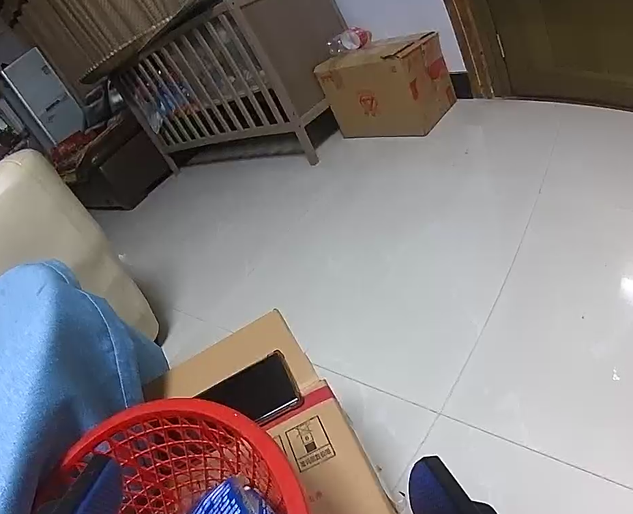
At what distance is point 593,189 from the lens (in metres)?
1.118

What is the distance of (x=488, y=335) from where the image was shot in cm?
88.6

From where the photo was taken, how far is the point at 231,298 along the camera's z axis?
135.4cm

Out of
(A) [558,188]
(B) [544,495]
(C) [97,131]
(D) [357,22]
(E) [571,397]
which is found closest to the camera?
(B) [544,495]

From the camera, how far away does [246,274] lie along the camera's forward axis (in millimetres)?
1432

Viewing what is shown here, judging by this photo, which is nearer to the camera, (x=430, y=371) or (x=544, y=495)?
(x=544, y=495)

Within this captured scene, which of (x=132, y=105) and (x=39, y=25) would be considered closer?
(x=132, y=105)

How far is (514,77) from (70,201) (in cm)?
186.0

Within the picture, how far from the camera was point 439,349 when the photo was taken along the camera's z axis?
0.905 m

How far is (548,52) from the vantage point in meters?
1.508

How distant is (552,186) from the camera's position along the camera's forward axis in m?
1.199

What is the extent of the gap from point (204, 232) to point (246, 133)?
56.8cm

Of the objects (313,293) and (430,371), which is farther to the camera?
(313,293)

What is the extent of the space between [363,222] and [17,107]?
433.4 cm

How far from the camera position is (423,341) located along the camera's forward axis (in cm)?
94.1

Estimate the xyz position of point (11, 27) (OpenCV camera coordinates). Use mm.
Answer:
(-3250, -2907, 3371)

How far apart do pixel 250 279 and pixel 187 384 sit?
950mm

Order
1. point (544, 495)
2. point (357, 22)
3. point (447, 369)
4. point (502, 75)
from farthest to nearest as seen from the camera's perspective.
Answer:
point (357, 22), point (502, 75), point (447, 369), point (544, 495)

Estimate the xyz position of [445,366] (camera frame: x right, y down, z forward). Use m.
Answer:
(0.285, 0.227, 0.866)

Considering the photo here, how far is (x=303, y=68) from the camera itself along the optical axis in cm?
177.0

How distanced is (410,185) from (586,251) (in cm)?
68.3

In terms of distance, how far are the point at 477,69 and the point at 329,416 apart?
189.6 centimetres

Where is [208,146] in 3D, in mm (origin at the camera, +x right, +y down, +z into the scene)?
(-671, -731, 2603)
